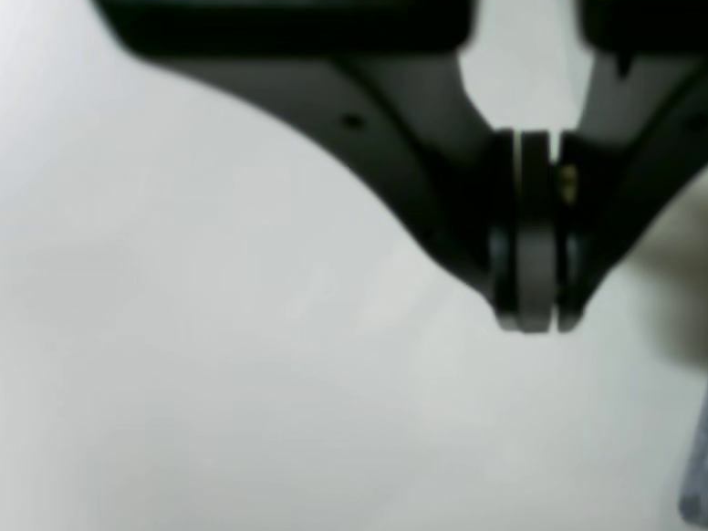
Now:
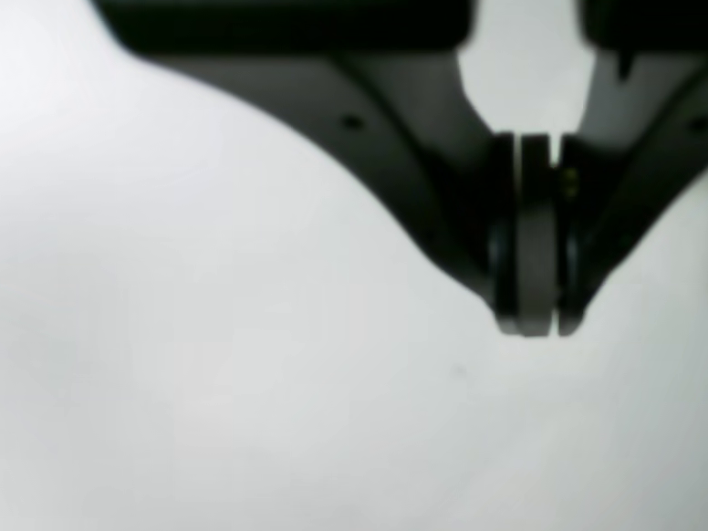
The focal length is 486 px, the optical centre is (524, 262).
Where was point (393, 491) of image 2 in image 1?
[284, 319]
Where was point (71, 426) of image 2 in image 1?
out of view
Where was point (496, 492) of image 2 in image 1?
[410, 324]
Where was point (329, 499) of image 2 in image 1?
[196, 326]
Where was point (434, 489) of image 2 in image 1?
[336, 318]
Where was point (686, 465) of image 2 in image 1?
[609, 302]
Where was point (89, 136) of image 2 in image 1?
out of view
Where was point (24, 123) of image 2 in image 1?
out of view
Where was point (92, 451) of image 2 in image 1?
out of view
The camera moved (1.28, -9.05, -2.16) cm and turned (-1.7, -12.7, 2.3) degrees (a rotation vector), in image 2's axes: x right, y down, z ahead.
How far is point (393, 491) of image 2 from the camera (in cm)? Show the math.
Match in image 1: (284, 319)
Lens distortion: small
Without the rotation = (284, 319) rotated by (1.7, 12.7, -2.3) degrees = (409, 307)
Parallax in y = 307 − 491 = -184 px
Pixels from centre = 307 − 262 = 45 px
Depth = (focal length × move down − pixels from centre × move ahead) / parallax = (486 × (-9.05) − 45 × (-2.16)) / (-184) = (-4398.3 − (-97.2)) / (-184) = -4301.1 / (-184) = 23.4 cm
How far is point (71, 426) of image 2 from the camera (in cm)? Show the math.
Match in image 1: out of view, so can't triangulate
Depth by eye ≈ 22.2 cm
